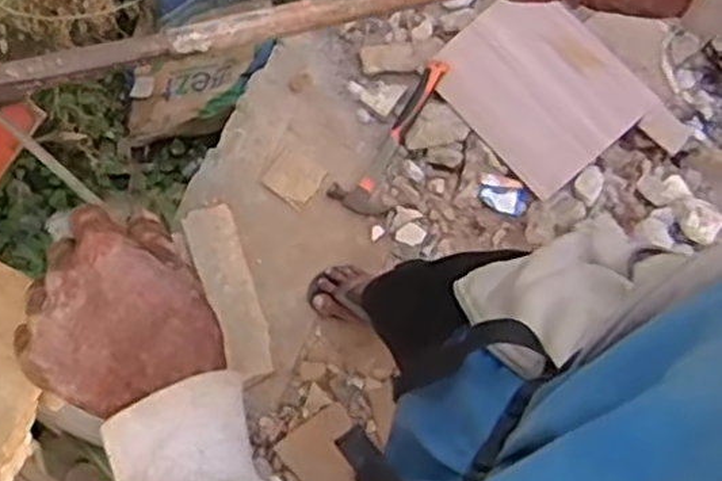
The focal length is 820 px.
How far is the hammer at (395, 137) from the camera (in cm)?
156.2
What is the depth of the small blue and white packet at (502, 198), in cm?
150.5
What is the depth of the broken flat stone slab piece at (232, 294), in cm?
150.5
